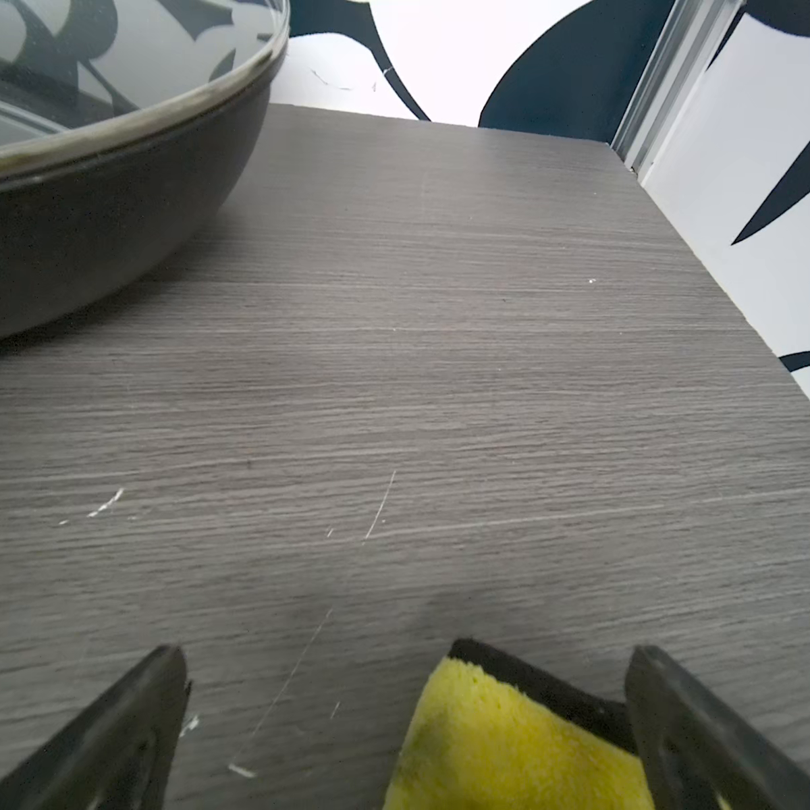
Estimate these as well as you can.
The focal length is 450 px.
how much the gripper must go left-right, up-down and front-back for touching the yellow cloth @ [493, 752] (centimeters)? Roughly is fine. Reply in plain English.
Answer:
The move is 1 centimetre right, 3 centimetres down and 0 centimetres forward.
